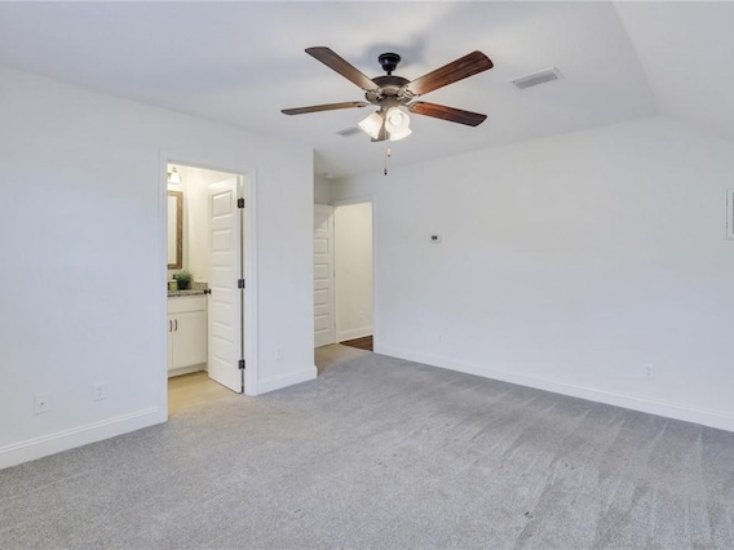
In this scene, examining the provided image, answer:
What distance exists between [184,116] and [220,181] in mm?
1115

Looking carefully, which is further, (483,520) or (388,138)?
(388,138)

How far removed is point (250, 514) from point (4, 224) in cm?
233

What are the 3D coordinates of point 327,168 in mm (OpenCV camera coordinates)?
(-516, -1406, 5199)

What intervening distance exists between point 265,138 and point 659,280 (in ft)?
12.3

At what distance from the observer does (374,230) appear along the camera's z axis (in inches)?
212

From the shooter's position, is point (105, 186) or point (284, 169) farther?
point (284, 169)

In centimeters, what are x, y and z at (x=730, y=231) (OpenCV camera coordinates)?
(276, -33, 291)

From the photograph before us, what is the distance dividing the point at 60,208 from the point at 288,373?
2372 millimetres

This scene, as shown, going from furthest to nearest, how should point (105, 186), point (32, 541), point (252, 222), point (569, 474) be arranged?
1. point (252, 222)
2. point (105, 186)
3. point (569, 474)
4. point (32, 541)

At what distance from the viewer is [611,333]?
347 centimetres

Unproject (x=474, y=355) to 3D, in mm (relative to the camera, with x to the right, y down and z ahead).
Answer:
(1226, 915, 4426)

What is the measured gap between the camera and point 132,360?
3.05 metres

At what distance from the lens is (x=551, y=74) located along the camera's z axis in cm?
248

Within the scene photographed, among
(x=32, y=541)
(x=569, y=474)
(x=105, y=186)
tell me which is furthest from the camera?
(x=105, y=186)

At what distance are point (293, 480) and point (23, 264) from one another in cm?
221

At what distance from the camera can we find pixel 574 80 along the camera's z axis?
8.46 ft

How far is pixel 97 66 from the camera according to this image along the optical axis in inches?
98.2

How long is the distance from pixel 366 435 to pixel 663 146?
10.9ft

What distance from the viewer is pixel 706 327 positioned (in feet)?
9.93

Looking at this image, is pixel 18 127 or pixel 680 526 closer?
pixel 680 526

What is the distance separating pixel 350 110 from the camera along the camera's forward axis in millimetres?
3153

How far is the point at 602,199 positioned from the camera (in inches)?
138
